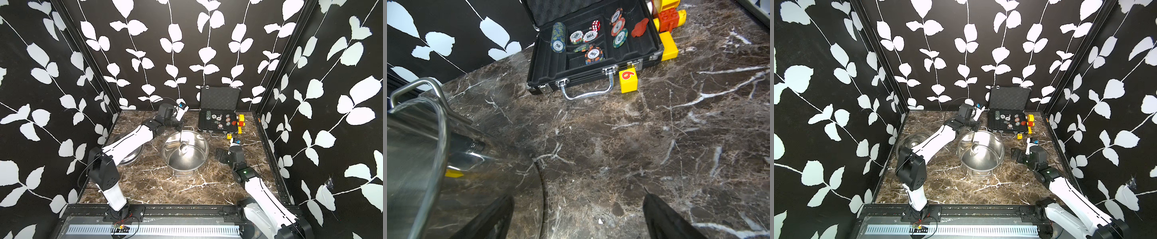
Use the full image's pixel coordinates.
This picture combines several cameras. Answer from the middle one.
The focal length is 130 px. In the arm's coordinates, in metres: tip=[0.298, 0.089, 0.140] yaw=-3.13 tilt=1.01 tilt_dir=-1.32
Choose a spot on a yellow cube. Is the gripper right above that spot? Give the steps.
Yellow cube: pixel (628, 79)
Spot straight below the gripper: (606, 201)
Gap right in the image ≈ 0.060 m
Gap up in the image ≈ 0.170 m
Image right, in the arm's axes = (cos(yaw), sin(yaw)) = (cos(-3.13), sin(-3.13)) = (-1.000, -0.012)
Image up, in the arm's axes = (-sin(yaw), cos(yaw)) = (0.012, -1.000)
Move = gap right × image right + gap up × image up = 0.060 × (-1.000, -0.012) + 0.170 × (0.012, -1.000) = (-0.058, -0.171) m
New position = tip + move = (0.298, 0.089) + (-0.058, -0.171) = (0.240, -0.082) m
Distance to move = √((-0.058)² + (-0.171)²) = 0.181 m
Lined up (within 0.02 m)? 0.181 ≥ 0.02, so no
